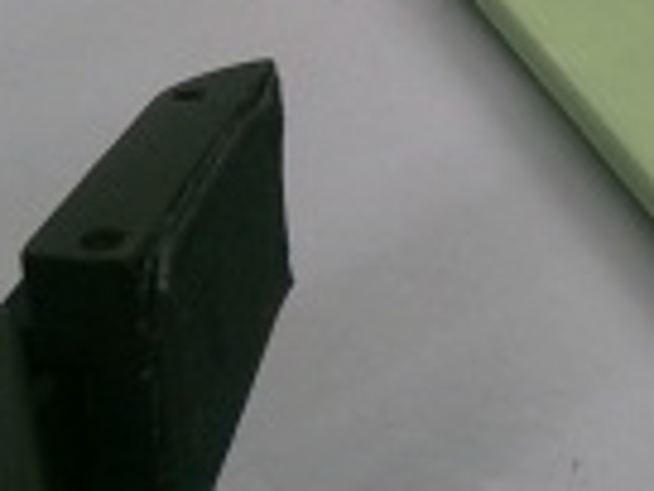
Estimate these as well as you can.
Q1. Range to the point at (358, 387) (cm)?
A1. The camera is 15.9 cm from the point at (358, 387).

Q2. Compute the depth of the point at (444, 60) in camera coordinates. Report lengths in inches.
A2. 7.2 in or so.

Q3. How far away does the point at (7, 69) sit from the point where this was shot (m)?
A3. Depth: 0.180 m.

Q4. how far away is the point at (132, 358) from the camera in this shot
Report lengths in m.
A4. Its depth is about 0.075 m.

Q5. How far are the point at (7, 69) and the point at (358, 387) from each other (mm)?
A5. roughly 78 mm

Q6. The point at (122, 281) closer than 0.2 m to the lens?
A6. Yes

